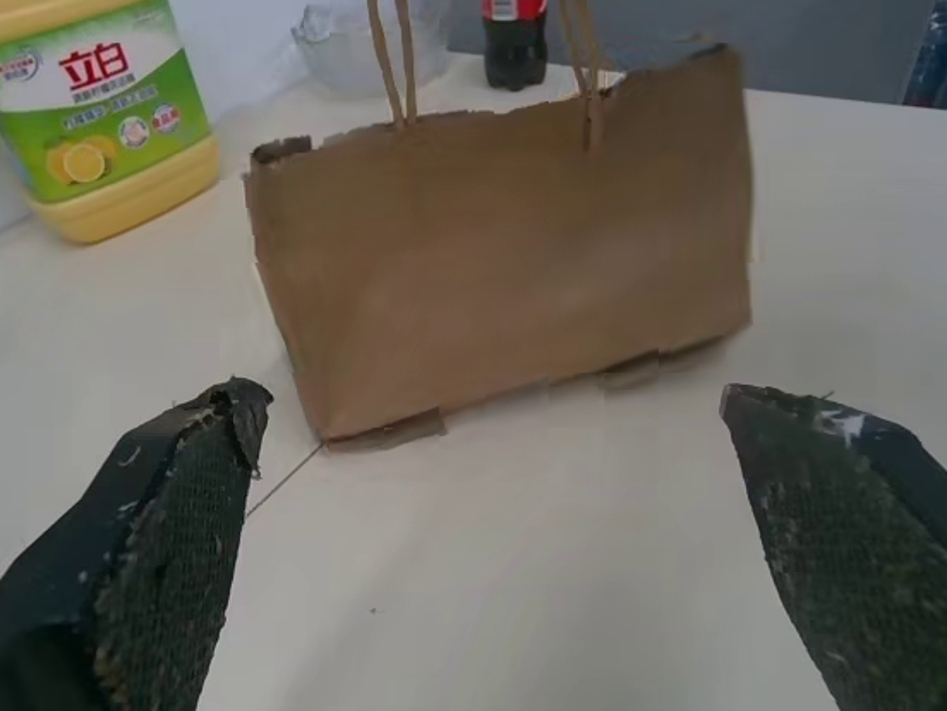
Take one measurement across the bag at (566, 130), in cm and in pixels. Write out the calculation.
Actual size ≈ 19.8 cm
Edges: (251, 214), (741, 85)
Size in pixels = √((741 - 251)² + (214 - 85)²) = 507 px
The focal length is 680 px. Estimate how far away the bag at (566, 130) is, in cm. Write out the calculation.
Depth = focal length × actual size / size in pixels = 680 × 19.8 / 507 = 26.6 cm
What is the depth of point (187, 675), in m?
0.07
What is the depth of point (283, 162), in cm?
24.2
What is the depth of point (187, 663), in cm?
7.2
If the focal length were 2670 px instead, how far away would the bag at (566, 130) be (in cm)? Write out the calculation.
Depth = focal length × actual size / size in pixels = 2670 × 19.8 / 507 = 104.3 cm
